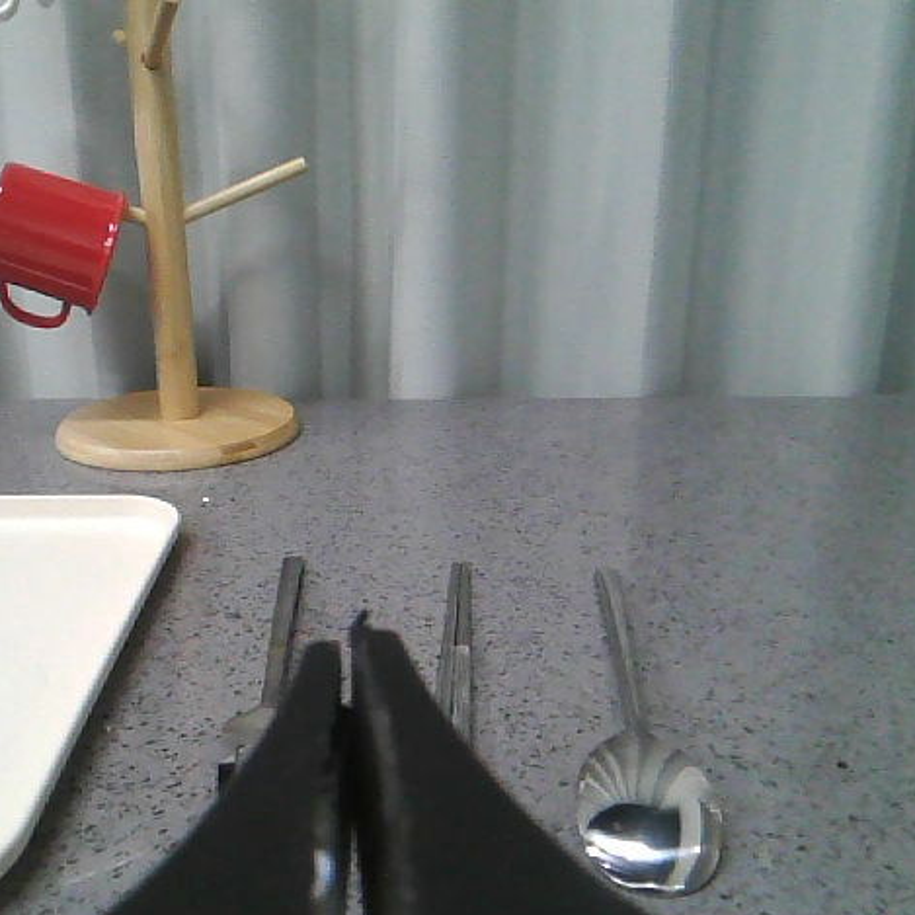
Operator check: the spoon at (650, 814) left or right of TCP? right
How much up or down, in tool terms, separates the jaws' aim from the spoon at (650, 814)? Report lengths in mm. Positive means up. -108
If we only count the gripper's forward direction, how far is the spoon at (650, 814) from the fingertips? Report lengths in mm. 106
